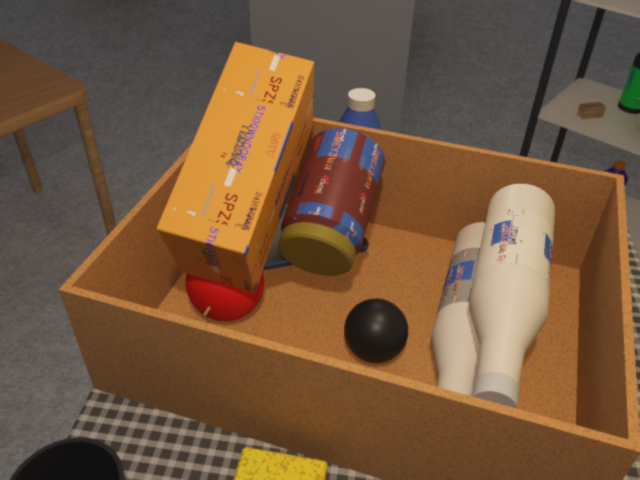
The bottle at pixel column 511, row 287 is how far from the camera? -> 473 mm
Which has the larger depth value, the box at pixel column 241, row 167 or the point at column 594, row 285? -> the point at column 594, row 285
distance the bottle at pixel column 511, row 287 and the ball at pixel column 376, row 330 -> 117 mm
